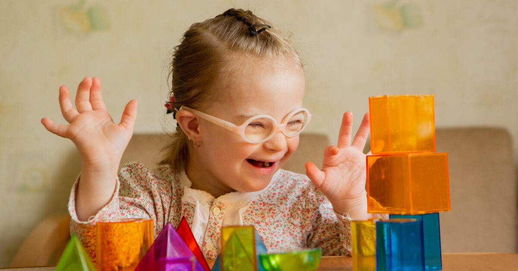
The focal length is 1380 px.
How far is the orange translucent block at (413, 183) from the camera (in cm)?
132.8
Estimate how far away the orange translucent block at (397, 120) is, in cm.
133.2
